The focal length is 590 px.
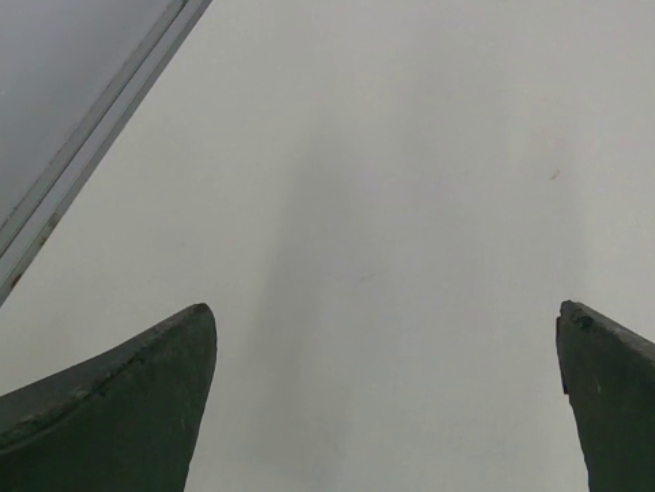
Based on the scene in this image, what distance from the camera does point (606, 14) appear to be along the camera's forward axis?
375 millimetres

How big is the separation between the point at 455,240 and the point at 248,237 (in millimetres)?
102

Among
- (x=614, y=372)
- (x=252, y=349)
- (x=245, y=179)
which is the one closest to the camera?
(x=614, y=372)

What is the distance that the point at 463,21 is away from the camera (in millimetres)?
381

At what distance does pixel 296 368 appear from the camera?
25.3 centimetres

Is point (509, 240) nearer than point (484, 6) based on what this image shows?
Yes

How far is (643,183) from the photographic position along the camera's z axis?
0.956 feet

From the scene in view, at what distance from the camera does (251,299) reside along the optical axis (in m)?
0.28

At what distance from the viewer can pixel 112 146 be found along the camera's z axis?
13.45 inches

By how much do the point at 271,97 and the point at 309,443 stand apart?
20.6cm

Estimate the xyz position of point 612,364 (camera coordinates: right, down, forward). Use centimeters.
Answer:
(5.5, 2.3, 10.8)

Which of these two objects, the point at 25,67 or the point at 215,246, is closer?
the point at 215,246

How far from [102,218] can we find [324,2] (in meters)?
0.21

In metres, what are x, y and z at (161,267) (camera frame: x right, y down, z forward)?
(-0.079, 0.011, 0.291)

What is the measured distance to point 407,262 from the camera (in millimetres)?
278

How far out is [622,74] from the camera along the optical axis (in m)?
0.34

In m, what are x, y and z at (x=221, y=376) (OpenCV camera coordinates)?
(-0.045, 0.056, 0.255)

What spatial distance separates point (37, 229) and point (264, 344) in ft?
0.54

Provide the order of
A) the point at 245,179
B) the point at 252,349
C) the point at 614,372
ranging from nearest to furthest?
the point at 614,372 → the point at 252,349 → the point at 245,179

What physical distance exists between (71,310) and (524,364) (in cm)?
20.6

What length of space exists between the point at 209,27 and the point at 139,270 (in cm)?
18.9

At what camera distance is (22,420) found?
8.1 cm

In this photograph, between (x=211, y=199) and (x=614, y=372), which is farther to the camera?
(x=211, y=199)
